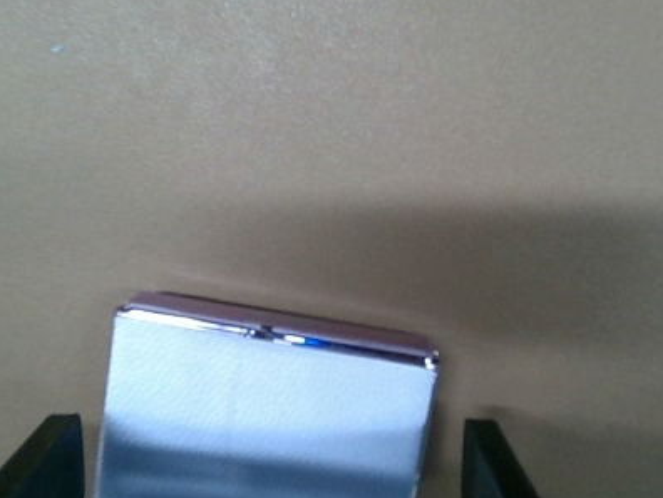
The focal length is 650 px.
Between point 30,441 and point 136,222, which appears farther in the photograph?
point 136,222

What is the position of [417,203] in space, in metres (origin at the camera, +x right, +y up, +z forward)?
(0.020, 0.011, 0.151)

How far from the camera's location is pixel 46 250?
161 mm

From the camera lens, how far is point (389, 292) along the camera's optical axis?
0.155 metres

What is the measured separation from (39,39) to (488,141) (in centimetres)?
11.0

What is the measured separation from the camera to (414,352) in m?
0.147

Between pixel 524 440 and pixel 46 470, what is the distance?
0.351 feet

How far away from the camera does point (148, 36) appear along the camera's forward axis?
0.149m

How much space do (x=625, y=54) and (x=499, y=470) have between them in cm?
9.3

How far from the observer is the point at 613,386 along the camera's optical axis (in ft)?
0.508

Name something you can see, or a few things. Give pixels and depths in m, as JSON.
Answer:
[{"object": "phone", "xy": [262, 458], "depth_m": 0.147}]

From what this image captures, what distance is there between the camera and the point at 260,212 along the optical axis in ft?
0.507

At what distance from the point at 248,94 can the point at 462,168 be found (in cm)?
5.3

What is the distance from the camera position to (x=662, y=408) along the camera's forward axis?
0.155 metres

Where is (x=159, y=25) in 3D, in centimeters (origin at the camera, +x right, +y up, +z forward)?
(-4.1, 5.3, 14.9)

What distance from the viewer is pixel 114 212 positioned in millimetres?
158

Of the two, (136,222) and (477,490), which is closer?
(477,490)
